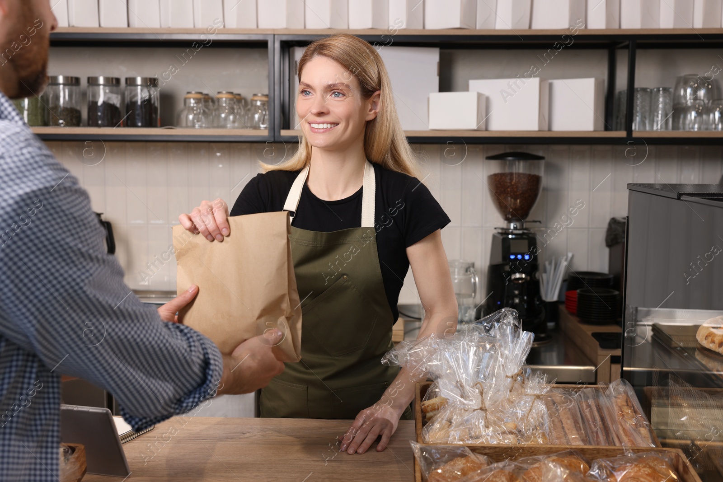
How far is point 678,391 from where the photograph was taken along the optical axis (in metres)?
0.85

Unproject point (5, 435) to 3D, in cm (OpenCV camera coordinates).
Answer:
(-36, 20, 60)

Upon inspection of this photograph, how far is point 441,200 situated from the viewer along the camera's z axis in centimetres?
267

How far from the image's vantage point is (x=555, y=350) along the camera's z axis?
7.43ft

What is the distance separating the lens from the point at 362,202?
152cm

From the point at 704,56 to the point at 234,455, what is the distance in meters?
2.54

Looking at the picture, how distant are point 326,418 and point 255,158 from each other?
1.44m

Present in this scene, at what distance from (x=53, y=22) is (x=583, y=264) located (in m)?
2.42

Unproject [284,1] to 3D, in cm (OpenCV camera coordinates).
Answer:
(-30, -94, 232)

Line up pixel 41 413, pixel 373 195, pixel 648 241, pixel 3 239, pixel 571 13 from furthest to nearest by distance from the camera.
pixel 571 13 → pixel 373 195 → pixel 648 241 → pixel 41 413 → pixel 3 239

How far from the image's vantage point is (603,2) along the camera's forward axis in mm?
2275

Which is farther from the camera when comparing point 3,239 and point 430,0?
point 430,0

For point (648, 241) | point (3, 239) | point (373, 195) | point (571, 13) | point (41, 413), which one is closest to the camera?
point (3, 239)

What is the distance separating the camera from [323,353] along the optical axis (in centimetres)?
152

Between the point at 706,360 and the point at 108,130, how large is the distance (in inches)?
86.9

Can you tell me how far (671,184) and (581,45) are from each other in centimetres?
174

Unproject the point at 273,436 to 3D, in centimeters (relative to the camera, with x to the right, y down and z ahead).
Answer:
(-17, 37, 112)

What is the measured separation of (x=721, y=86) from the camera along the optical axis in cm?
254

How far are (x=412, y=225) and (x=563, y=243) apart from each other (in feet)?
4.68

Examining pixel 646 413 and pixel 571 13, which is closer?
pixel 646 413

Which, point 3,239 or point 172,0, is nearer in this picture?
point 3,239

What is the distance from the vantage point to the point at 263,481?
0.96 meters

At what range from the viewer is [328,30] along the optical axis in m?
2.28
